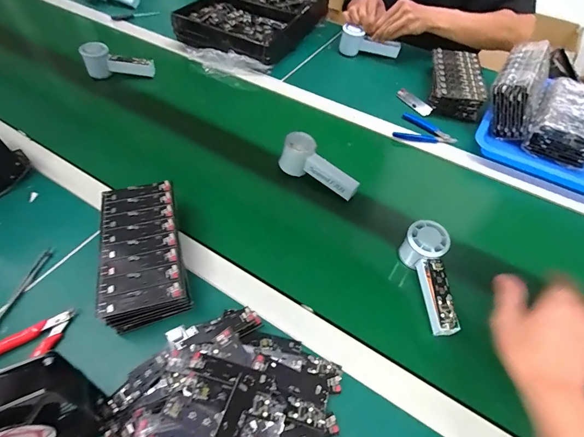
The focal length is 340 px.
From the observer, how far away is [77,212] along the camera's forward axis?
1.820 feet

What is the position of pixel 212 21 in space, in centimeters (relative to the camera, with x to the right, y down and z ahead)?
(-20.6, -51.1, 87.0)

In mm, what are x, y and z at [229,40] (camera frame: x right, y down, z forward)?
(-161, -459, 864)

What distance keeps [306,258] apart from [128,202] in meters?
0.410

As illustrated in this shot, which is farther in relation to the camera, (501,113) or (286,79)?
(286,79)

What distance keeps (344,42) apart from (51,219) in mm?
768

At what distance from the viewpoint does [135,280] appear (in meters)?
0.414

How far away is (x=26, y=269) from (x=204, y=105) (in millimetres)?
703

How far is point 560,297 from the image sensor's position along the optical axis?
1.124 feet

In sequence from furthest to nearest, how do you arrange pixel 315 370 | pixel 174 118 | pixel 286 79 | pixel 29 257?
pixel 174 118 → pixel 286 79 → pixel 29 257 → pixel 315 370

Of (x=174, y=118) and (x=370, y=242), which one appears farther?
(x=174, y=118)

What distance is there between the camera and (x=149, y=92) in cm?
95.5

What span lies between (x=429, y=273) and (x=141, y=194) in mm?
428

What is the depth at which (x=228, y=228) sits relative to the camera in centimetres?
67.1

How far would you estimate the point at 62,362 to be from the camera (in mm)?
305

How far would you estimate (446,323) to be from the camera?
1.362 ft

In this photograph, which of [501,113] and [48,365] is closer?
[48,365]

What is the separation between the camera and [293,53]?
0.861 m

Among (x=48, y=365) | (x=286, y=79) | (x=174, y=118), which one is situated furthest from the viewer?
(x=174, y=118)

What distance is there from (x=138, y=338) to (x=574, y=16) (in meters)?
2.637

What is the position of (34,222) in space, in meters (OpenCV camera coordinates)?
(-0.421, 0.006, 0.548)

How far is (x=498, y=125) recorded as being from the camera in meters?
0.672

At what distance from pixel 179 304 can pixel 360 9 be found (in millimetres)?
796
